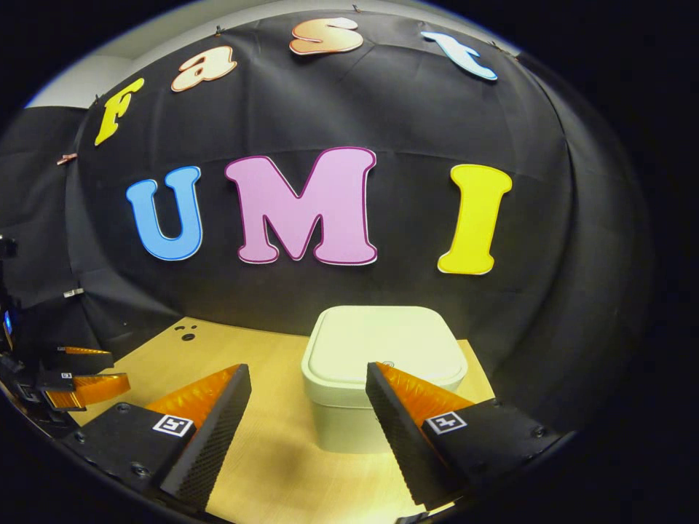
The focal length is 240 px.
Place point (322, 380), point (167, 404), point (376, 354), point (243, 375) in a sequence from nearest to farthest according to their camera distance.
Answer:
point (167, 404) → point (243, 375) → point (322, 380) → point (376, 354)

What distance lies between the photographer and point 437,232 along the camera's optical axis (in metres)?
0.504

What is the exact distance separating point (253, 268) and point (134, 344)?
2.143ft

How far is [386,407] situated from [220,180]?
0.586 metres

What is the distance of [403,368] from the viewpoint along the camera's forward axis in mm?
235

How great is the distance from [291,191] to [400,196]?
0.770 ft

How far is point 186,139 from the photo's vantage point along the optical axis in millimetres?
420

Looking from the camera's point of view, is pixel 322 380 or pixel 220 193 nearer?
pixel 322 380

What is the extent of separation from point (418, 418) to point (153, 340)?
3.095 feet

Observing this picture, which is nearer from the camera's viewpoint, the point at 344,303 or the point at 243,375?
the point at 243,375

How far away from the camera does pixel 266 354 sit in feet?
2.054

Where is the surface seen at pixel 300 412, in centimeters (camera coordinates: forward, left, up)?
(41.2, 9.1, -37.8)

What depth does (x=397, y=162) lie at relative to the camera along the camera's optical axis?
0.445m

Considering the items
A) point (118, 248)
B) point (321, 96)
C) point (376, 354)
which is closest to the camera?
point (376, 354)

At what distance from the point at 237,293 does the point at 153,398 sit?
446 mm

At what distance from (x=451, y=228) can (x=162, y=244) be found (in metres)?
0.784

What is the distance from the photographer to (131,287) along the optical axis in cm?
63.4

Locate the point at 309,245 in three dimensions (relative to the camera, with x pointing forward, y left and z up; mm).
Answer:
(535, 91, 43)

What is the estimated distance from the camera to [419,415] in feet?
0.264

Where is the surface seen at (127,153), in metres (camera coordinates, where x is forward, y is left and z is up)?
(0.394, 0.664, 0.415)

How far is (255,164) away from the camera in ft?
1.490

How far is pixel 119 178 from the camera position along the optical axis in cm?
42.6

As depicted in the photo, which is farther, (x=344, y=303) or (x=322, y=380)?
(x=344, y=303)
